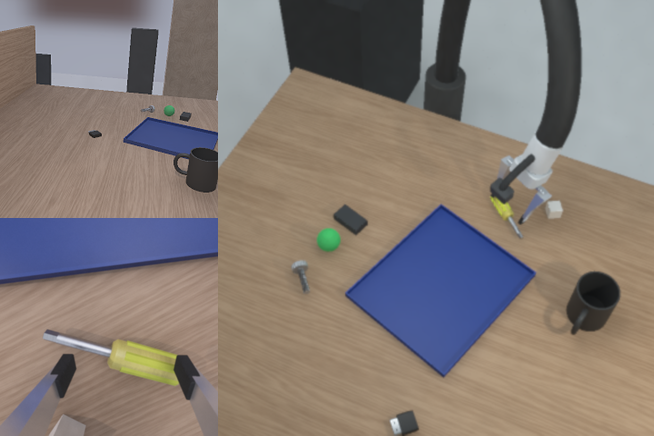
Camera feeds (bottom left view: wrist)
Depth to the screwdriver seen at 125,356, please. Report lengths in cm.

9.7 cm

What's the depth to the spot at 42,228, in cm?

10.4 cm

So how far away from us is the spot at 118,298 in this picture, in cm?

11.3 cm

